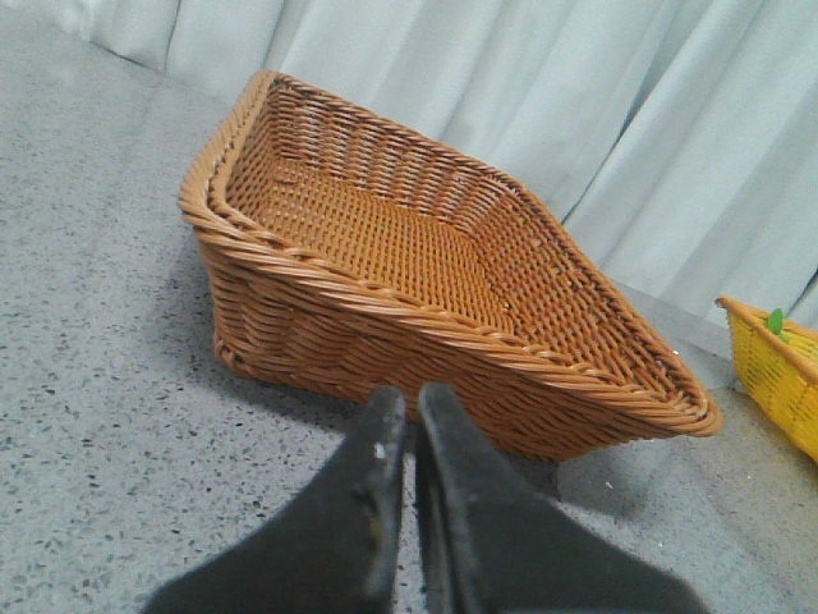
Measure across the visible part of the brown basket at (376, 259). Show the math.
Real size ≈ 22.9 cm
Opposite edges: (182, 189), (719, 422)
Size in the image = √((719 - 182)² + (422 - 189)²) = 585 px
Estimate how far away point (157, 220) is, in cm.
32.5
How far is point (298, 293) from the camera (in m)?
0.206
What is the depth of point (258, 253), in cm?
19.7
